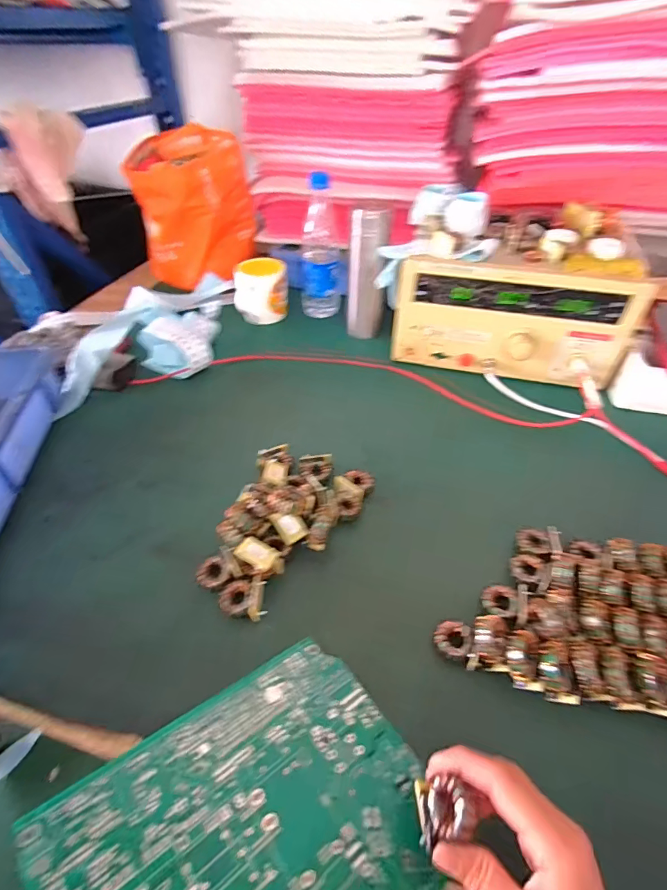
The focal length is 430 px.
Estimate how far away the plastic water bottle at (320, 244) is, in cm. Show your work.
Opposite edges: (321, 171), (320, 319)
True span ~ 25.7 cm
Apparent span = sqrt((321 - 320)**2 + (319 - 171)**2) = 148 px
Depth = focal length * true span / apparent span = 430 * 25.7 / 148 = 74.7 cm
